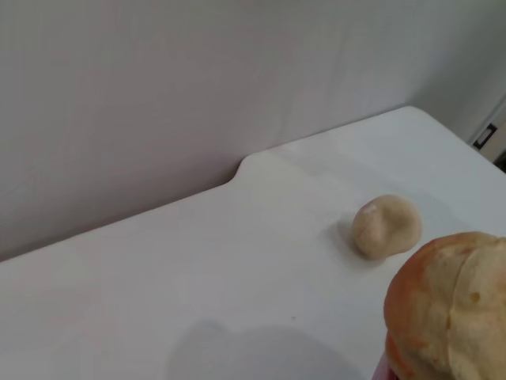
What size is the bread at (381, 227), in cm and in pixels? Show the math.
Physical size: about 6.0 cm
Edge pixels: (353, 237), (418, 215)
Apparent size = sqrt((418 - 353)^2 + (237 - 215)^2) = 69 px
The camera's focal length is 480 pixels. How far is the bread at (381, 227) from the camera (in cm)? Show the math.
Distance from the camera = focal length * physical size / apparent size = 480 * 6.0 / 69 = 41.7 cm
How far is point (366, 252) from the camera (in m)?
0.436
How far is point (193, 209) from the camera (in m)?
0.413
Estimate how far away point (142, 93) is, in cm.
33.3
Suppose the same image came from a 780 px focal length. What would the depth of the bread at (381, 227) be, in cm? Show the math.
Distance from the camera = focal length * physical size / apparent size = 780 * 6.0 / 69 = 67.8 cm
